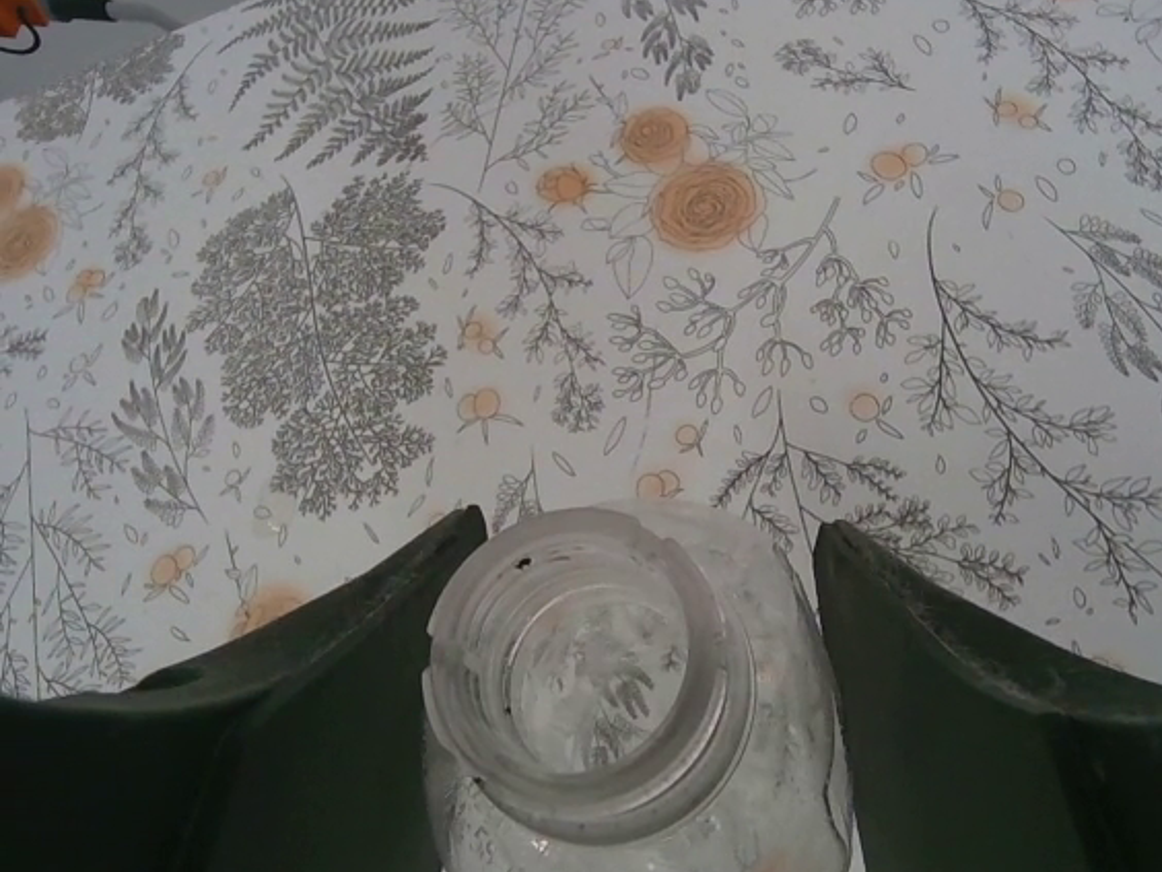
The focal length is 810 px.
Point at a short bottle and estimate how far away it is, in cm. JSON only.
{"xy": [619, 734], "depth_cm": 10.6}
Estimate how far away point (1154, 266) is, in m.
0.25
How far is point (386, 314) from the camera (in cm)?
29.8
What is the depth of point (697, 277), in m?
0.28
